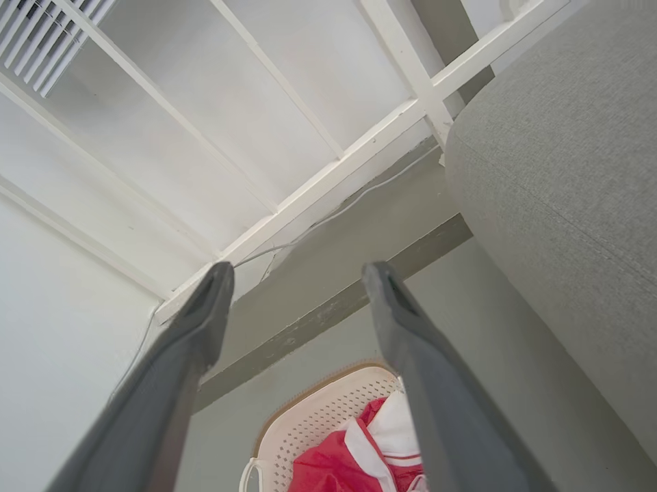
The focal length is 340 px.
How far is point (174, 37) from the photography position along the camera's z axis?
2.425ft

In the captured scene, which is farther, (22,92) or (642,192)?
(22,92)

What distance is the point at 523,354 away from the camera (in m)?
0.510

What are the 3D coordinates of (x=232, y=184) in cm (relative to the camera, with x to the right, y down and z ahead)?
(-27.5, -17.7, 94.4)

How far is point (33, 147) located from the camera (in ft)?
2.226

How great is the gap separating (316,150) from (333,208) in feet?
0.579

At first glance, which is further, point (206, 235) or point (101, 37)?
point (206, 235)

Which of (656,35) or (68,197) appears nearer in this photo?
(656,35)

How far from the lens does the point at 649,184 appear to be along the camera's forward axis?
0.215m

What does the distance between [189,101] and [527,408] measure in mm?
919

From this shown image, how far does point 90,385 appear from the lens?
29.61 inches

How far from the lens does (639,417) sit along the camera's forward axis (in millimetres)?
249

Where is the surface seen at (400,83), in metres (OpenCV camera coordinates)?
(0.185, -0.422, 0.888)

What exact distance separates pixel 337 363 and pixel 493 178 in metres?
0.505

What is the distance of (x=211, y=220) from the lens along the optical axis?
99.0 centimetres

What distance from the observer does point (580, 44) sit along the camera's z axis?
1.050 ft

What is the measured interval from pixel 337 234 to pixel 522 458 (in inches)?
33.13

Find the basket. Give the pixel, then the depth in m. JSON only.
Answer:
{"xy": [316, 426], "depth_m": 0.561}
